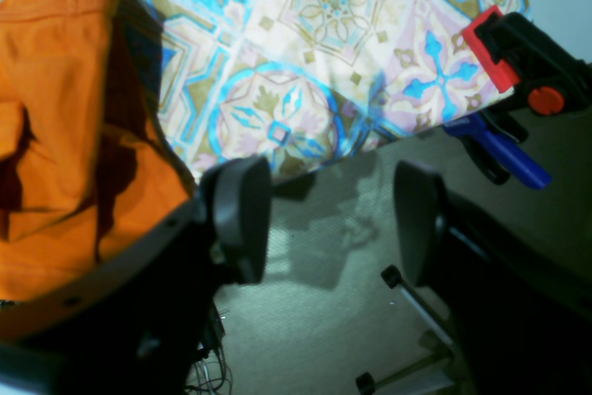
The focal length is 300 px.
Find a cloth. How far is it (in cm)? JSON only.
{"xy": [299, 81], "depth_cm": 19.5}
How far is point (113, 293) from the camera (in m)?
0.055
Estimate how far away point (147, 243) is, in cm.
7.1
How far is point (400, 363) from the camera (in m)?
1.189
